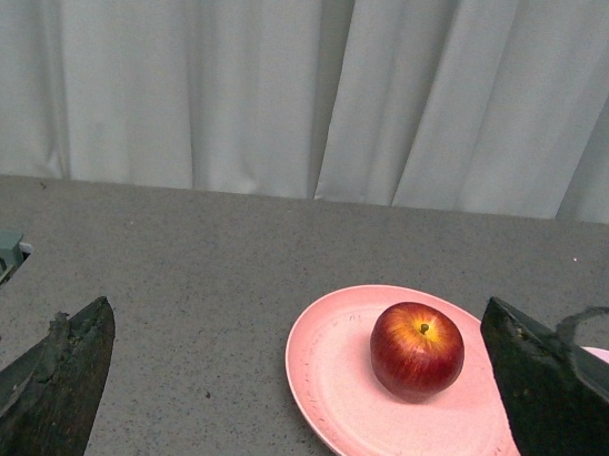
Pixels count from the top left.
Q: Would the jaws have to travel up or down in the wrist-cam image to be aimed directly at the apple?
A: Down.
Q: Say whether the arm needs to shift left or right to align with the apple.
A: Right.
Q: By how much should the gripper move forward to bring its tips level with the apple?
A: About 19.2 cm.
